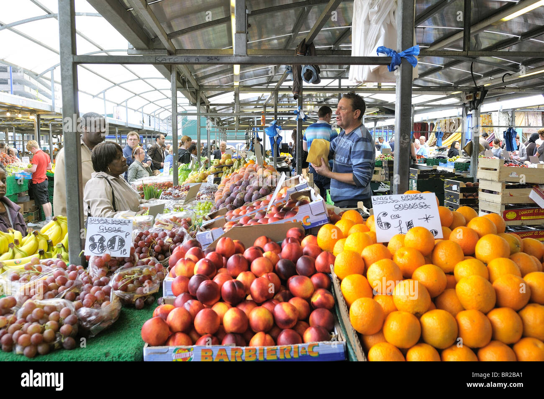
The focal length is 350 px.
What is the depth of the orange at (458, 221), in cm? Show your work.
Edges: (453, 210), (453, 229)
Real span: about 10.0 cm
Apparent span = 229 - 210 = 19 px
Depth = focal length * real span / apparent span = 350 * 10.0 / 19 = 184.2 cm
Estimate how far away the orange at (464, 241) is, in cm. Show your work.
Edges: (452, 230), (474, 253)
Real span: about 14.8 cm
Apparent span = sqrt((474 - 452)^2 + (253 - 230)^2) = 32 px
Depth = focal length * real span / apparent span = 350 * 14.8 / 32 = 161.9 cm
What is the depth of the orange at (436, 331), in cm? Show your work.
Edges: (439, 309), (439, 348)
Real span: about 14.0 cm
Apparent span = 348 - 309 = 39 px
Depth = focal length * real span / apparent span = 350 * 14.0 / 39 = 125.6 cm
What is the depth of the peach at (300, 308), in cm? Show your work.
Edges: (293, 297), (306, 319)
Real span: about 10.2 cm
Apparent span = sqrt((306 - 293)^2 + (319 - 297)^2) = 26 px
Depth = focal length * real span / apparent span = 350 * 10.2 / 26 = 137.3 cm
